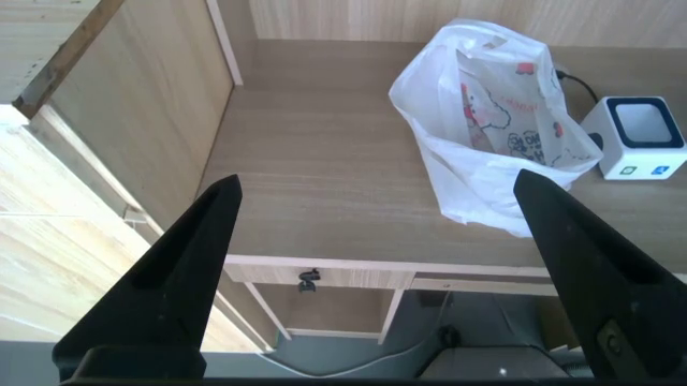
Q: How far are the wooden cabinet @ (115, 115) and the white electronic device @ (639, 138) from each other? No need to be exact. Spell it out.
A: sixty-two centimetres
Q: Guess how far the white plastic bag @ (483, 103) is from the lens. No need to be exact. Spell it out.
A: fifty-eight centimetres
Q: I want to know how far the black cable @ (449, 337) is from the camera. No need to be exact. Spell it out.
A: one hundred four centimetres
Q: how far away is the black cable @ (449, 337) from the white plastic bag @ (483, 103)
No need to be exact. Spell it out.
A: seventy-three centimetres
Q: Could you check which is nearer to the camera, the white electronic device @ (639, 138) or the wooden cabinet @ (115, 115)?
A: the wooden cabinet
